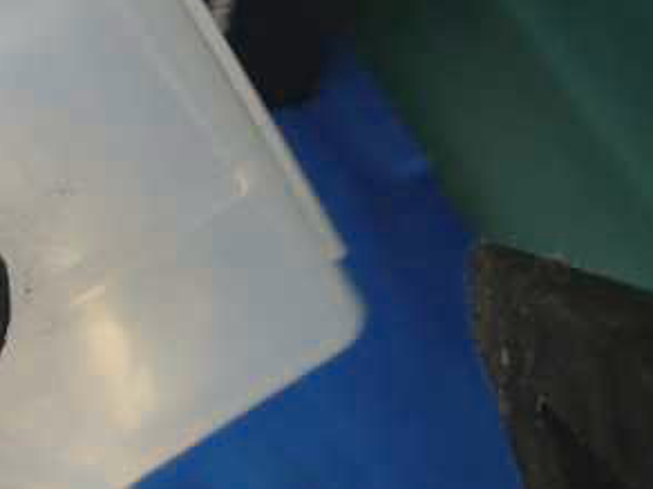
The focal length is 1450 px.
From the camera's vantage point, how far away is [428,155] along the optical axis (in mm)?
397

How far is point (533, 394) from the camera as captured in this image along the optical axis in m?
0.135

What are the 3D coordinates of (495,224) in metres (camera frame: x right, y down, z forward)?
(0.045, -0.005, 0.394)

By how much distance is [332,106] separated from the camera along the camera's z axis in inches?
15.51

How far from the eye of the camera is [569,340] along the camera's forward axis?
4.79 inches

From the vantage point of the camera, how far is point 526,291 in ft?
0.435

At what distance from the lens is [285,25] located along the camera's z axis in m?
0.357

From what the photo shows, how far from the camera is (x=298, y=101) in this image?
1.279ft

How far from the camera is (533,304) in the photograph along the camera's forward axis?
0.131 metres

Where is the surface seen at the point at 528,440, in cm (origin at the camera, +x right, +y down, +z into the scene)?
(1.9, 1.8, 13.8)

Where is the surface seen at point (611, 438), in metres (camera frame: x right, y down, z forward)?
(0.022, 0.015, 0.114)

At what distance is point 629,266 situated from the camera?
0.388m

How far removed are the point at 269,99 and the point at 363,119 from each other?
0.028 metres
